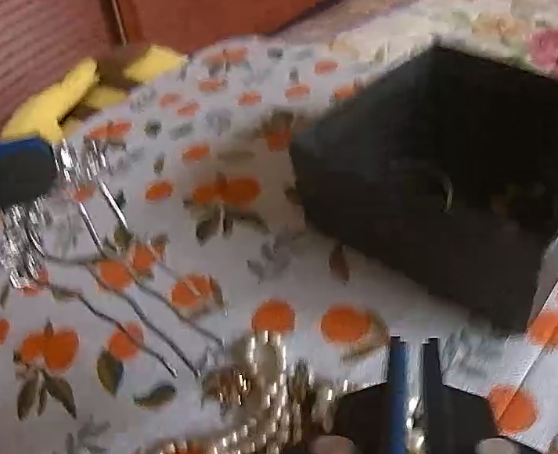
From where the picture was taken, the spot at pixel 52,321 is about 25.0 centimetres away.
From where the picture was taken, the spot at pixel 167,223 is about 28.5 centimetres away.
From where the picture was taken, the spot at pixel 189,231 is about 27.5 centimetres away.
